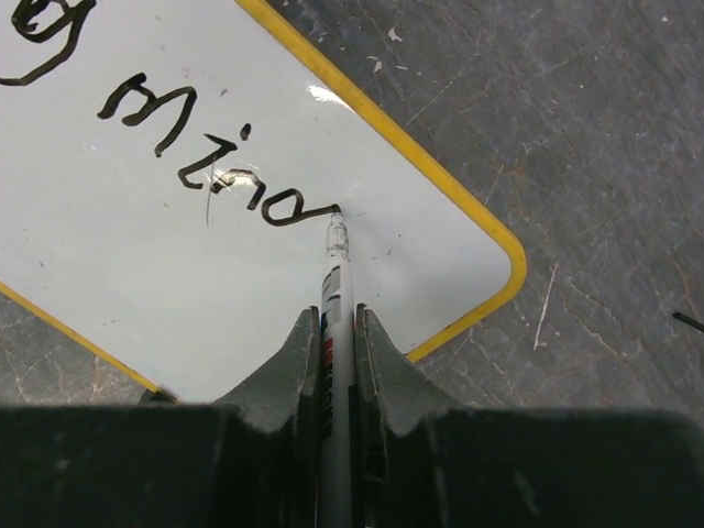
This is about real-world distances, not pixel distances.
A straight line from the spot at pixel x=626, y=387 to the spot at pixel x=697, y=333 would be 8 centimetres long.
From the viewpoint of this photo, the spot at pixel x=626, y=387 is 39 centimetres away.
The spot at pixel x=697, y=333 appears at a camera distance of 41 centimetres.
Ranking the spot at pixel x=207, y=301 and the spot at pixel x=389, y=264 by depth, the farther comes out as the spot at pixel x=207, y=301.
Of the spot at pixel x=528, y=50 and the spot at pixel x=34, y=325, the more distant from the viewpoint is the spot at pixel x=528, y=50.
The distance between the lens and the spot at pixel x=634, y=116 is 38 centimetres.
